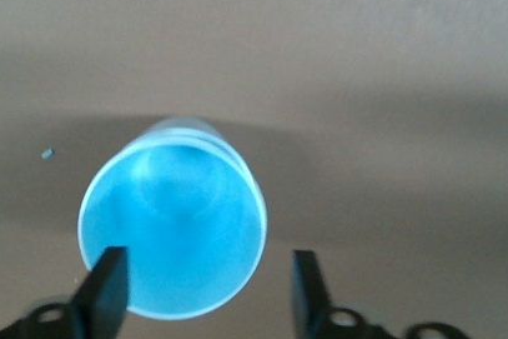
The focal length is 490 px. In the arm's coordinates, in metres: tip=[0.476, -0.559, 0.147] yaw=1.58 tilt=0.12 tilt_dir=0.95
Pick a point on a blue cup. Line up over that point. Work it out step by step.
Blue cup: at (176, 198)
Going straight down, the gripper lands at: (202, 173)
Offset right in the image: about -0.016 m
Offset up in the image: about -0.015 m
Image right, in the arm's axes = (cos(yaw), sin(yaw)) = (cos(1.58), sin(1.58)) = (-0.009, 1.000)
Image up, in the arm's axes = (-sin(yaw), cos(yaw)) = (-1.000, -0.009)
Move = offset right * image right + offset up * image up = -0.016 * (-0.009, 1.000) + (-0.015) * (-1.000, -0.009) = (0.015, -0.016) m
Target = tip + move = (0.476, -0.559) + (0.015, -0.016) = (0.491, -0.575) m
Length of the move = sqrt(0.015^2 + (-0.016)^2) = 0.022 m
Already lined up (within 0.02 m)? 0.022 >= 0.02, so no
